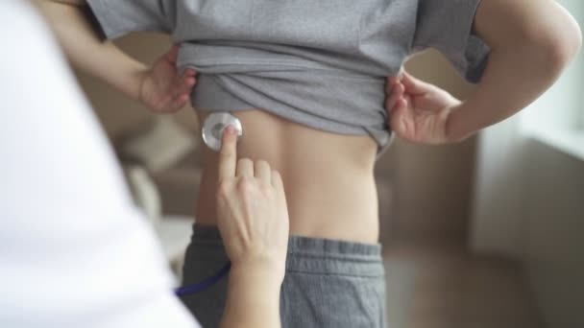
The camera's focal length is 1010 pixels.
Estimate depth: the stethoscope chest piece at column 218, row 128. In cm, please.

about 111.3 cm

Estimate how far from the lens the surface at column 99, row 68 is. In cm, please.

about 121.4 cm

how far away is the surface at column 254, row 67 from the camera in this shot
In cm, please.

about 108.1 cm

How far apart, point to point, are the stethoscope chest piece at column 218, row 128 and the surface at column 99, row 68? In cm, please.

about 19.7 cm

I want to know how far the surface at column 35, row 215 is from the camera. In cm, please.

about 64.5 cm

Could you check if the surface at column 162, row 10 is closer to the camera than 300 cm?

yes

